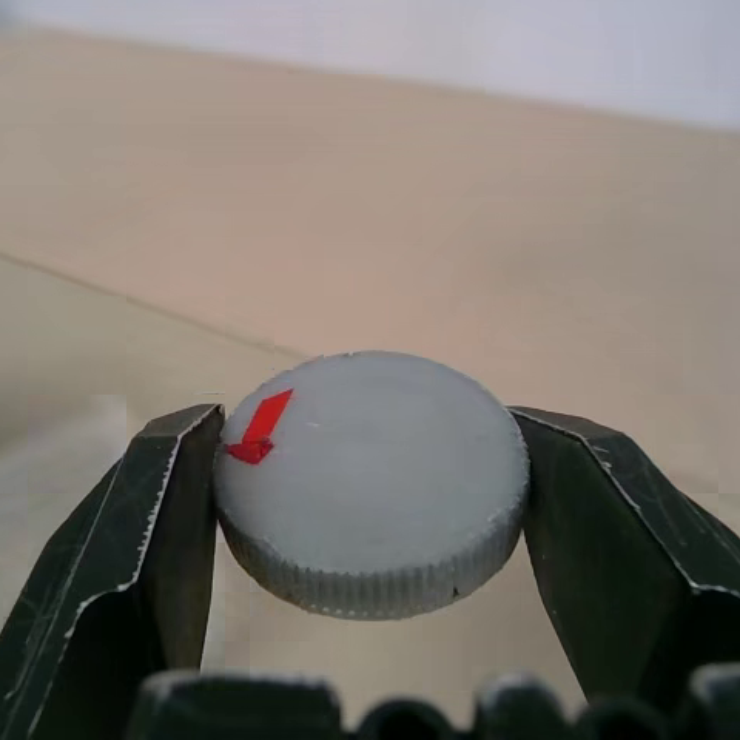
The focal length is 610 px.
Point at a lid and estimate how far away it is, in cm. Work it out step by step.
Pixel: (370, 478)
Edges: (215, 486), (528, 486)
Apparent size = 528 - 215 = 313 px
True size ≈ 4.4 cm
Depth = focal length × true size / apparent size = 610 × 4.4 / 313 = 8.6 cm
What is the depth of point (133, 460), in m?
0.075
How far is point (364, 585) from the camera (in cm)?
7.5
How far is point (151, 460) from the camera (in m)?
0.075
